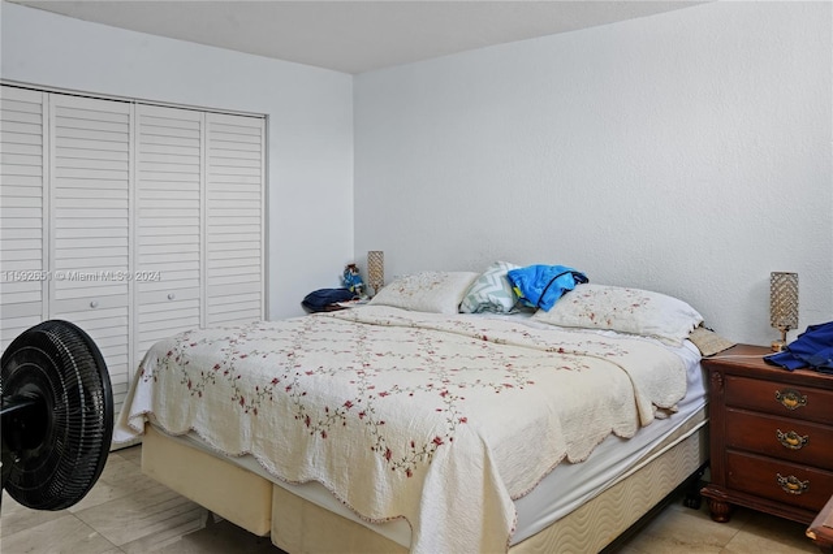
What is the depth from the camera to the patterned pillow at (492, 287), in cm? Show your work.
Edges: (461, 301), (517, 301)
Actual size across the line of sight ≈ 30.6 cm
Size in the image = 517 - 461 = 56 px
Focal length ≈ 630 px
Distance = focal length * actual size / size in the image = 630 * 30.6 / 56 = 344.2 cm
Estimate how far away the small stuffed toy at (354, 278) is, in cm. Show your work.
Edges: (346, 265), (359, 297)
Actual size across the line of sight ≈ 26.0 cm
Size in the image = sqrt((359 - 346)^2 + (297 - 265)^2) = 35 px
Distance = focal length * actual size / size in the image = 630 * 26.0 / 35 = 468.0 cm
